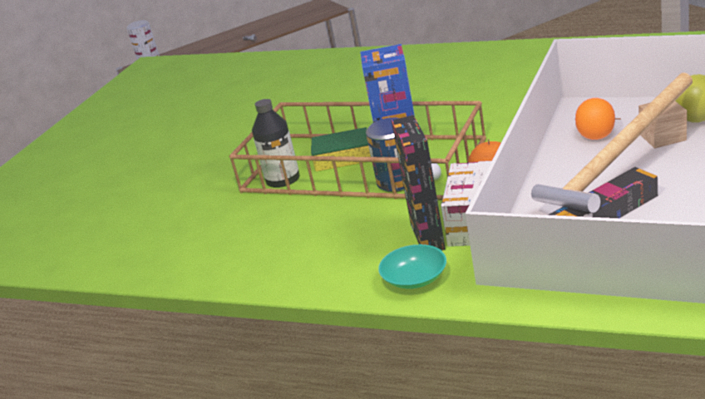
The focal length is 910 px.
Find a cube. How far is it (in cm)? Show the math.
Position in the image: (667, 126)
Opposite edges: (653, 147), (686, 114)
Span in pixels = √((686 - 653)² + (147 - 114)²) = 47 px
Real span ≈ 7.3 cm
Distance from the camera = focal length × real span / span in pixels = 910 × 7.3 / 47 = 141.3 cm
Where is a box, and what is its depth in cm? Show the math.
Position in the image: (418, 181)
Opposite edges: (406, 117), (430, 245)
Span in pixels = √((430 - 406)² + (245 - 117)²) = 130 px
Real span ≈ 19.6 cm
Distance from the camera = focal length × real span / span in pixels = 910 × 19.6 / 130 = 137.2 cm
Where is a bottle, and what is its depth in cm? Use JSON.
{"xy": [273, 144], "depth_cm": 160.8}
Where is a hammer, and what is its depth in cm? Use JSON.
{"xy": [605, 157], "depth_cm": 137.3}
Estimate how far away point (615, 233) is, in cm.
116.1
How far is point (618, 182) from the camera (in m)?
1.376
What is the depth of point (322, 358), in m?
2.661
